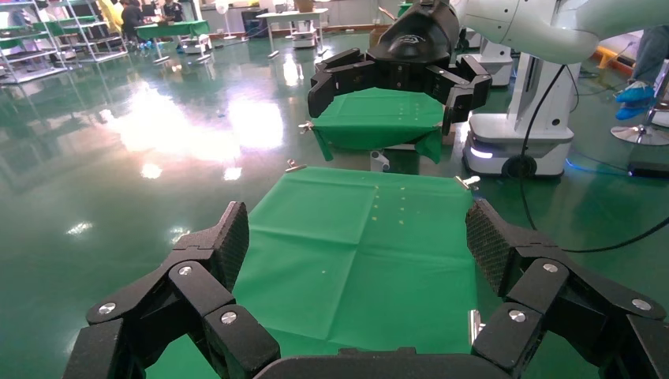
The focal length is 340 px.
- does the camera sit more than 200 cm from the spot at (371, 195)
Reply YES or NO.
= NO
